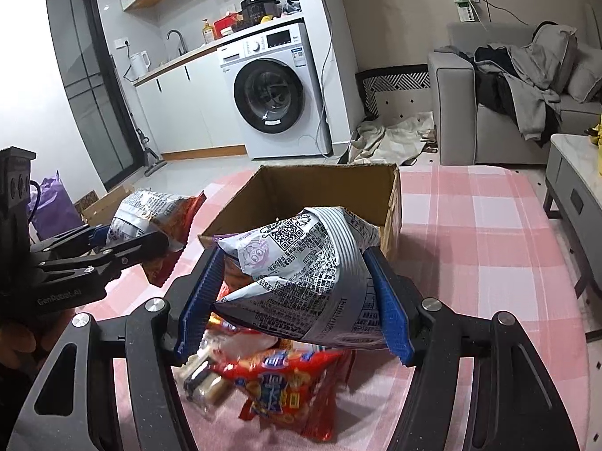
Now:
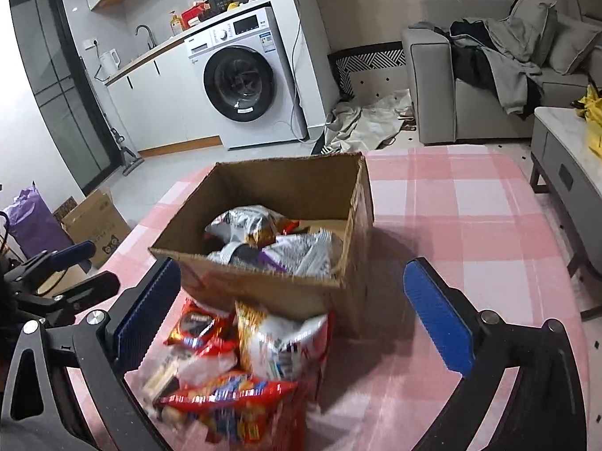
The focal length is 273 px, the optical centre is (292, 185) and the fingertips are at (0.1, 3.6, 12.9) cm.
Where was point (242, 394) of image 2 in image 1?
[291, 361]
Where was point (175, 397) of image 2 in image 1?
[225, 365]
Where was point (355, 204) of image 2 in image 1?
[392, 205]
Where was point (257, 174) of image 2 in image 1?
[299, 178]
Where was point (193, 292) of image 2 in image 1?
[234, 280]
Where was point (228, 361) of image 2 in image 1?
[269, 340]
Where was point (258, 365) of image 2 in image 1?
[299, 343]
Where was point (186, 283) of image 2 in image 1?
[229, 272]
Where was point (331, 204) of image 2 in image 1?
[369, 207]
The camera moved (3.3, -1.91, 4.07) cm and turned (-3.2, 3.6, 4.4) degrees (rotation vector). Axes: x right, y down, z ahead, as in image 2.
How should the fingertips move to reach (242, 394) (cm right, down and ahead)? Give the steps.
Same point in image 1: (291, 361)
Lens distortion: too large to triangulate
Depth by eye ≈ 14.7 cm
Right of the camera ≈ -3.5 cm
Down from the camera ≈ 14.6 cm
From the fingertips = (right, down, depth) - fingertips = (-3.5, 14.6, 14.7) - (0.1, 3.6, 12.9) = (-3.6, 11.0, 1.8) cm
If I closed now, would that point be between the fingertips? no
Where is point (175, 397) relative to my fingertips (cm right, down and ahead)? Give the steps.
Same point in image 1: (225, 365)
Lens distortion: too large to triangulate
Depth by eye ≈ 14.5 cm
Right of the camera ≈ -8.9 cm
Down from the camera ≈ 16.2 cm
From the fingertips = (right, down, depth) - fingertips = (-8.9, 16.2, 14.5) - (0.1, 3.6, 12.9) = (-9.0, 12.6, 1.6) cm
If I closed now, would that point be between the fingertips? no
